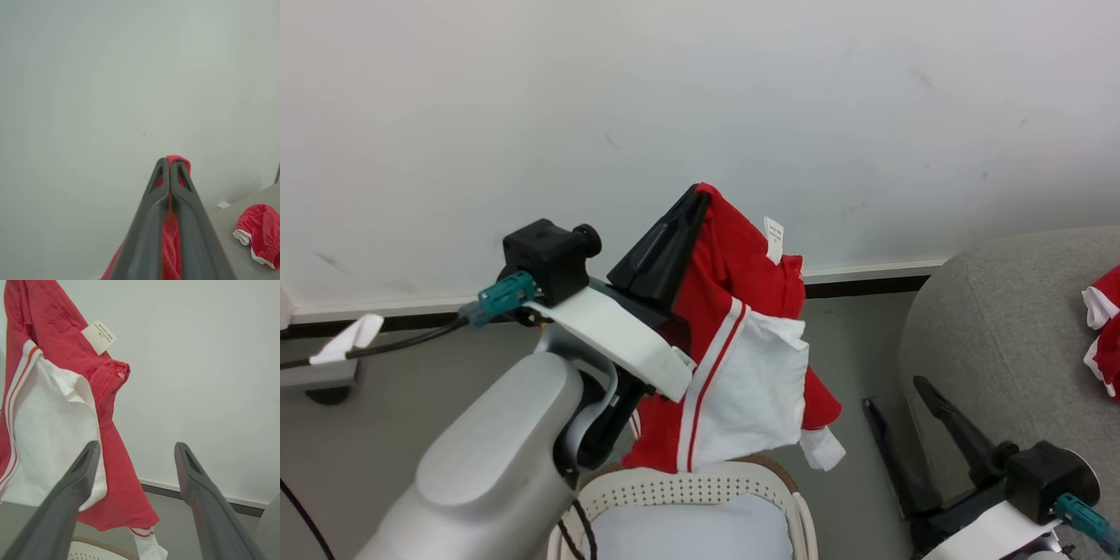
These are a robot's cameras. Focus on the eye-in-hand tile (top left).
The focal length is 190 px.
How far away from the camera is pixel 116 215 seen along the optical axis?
2.217 feet

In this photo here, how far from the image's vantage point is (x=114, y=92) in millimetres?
580

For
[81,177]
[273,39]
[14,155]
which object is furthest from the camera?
[273,39]

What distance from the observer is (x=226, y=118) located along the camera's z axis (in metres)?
0.897

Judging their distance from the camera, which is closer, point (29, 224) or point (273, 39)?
point (29, 224)

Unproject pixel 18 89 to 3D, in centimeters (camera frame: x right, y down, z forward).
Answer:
(-27.1, -11.2, 46.0)

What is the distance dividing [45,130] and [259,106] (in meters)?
1.095

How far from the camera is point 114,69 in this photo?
566 millimetres

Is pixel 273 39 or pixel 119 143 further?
pixel 273 39

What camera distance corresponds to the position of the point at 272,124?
3.930ft

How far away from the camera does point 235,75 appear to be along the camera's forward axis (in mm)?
859

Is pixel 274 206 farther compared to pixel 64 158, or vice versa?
pixel 274 206

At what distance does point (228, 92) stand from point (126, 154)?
0.576m

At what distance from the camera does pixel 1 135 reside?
0.461m

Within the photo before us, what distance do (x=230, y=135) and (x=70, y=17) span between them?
84.1 centimetres

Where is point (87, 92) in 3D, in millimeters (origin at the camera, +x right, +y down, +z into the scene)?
(-142, -128, 540)

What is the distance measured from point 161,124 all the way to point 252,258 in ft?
1.624

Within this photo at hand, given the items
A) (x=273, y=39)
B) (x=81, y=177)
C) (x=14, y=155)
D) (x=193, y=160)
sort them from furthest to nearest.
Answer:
(x=273, y=39), (x=193, y=160), (x=81, y=177), (x=14, y=155)

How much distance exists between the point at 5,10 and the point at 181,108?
556 mm

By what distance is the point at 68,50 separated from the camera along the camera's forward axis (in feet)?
1.623

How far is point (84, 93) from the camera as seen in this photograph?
0.536 m

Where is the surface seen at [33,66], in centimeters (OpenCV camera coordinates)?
(-24.1, -16.9, 46.5)

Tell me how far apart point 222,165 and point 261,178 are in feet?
1.927
